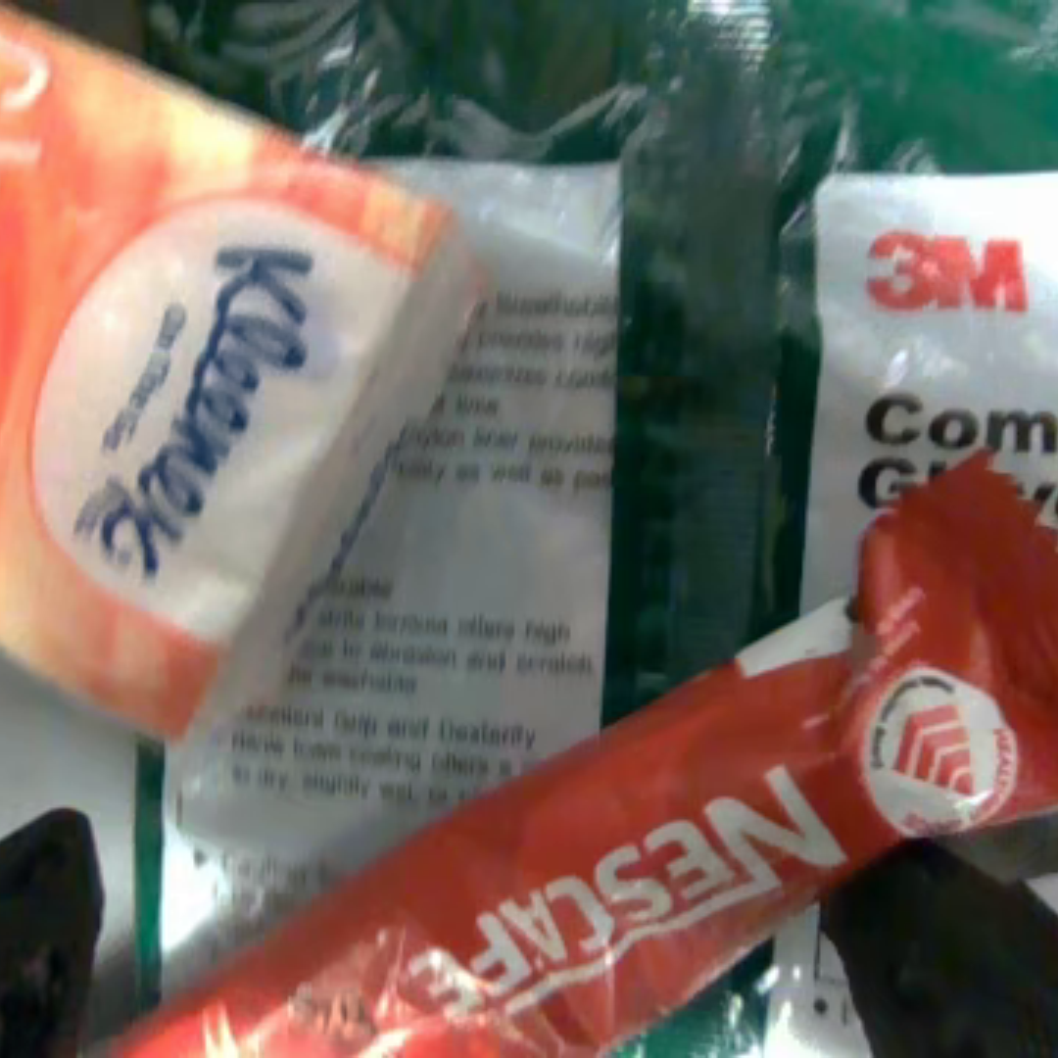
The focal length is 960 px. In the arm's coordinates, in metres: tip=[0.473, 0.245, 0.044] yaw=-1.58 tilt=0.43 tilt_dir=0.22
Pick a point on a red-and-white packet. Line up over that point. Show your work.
Red-and-white packet: at (565, 906)
Where the gripper would land: (452, 867)
Offset right in the image ~ 0.011 m
Offset up in the image ~ 0.001 m
Image right, in the arm's axes = (cos(yaw), sin(yaw)) = (cos(-1.58), sin(-1.58)) = (-0.009, -1.000)
Image up, in the arm's axes = (-sin(yaw), cos(yaw)) = (1.000, -0.009)
Move = offset right * image right + offset up * image up = 0.011 * (-0.009, -1.000) + 0.001 * (1.000, -0.009) = (0.001, -0.011) m
Goal = tip + move = (0.473, 0.245) + (0.001, -0.011) = (0.474, 0.234) m
Length of the move = sqrt(0.001**2 + (-0.011)**2) = 0.011 m
Lined up before the move (within 0.02 m)? 0.011 < 0.02, so yes
